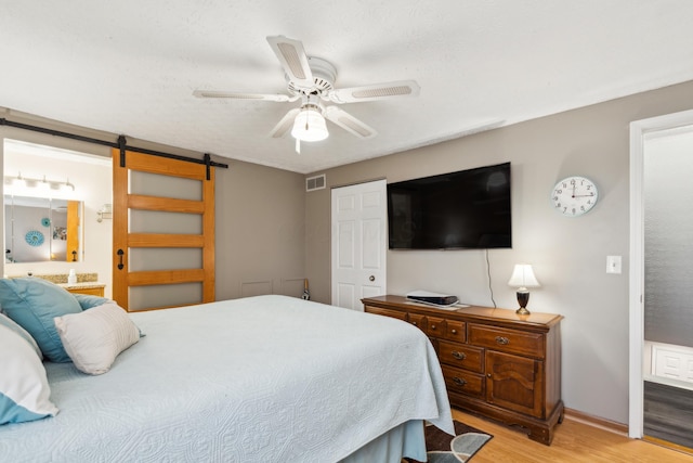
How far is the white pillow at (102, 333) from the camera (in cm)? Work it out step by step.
Endpoints: (65, 352), (136, 325)
Actual size ≈ 29.6 cm
Size in the image = √((136 − 65)² + (352 − 325)²) = 76 px
Focal length ≈ 340 px
Depth = focal length × actual size / size in the image = 340 × 29.6 / 76 = 132.4 cm
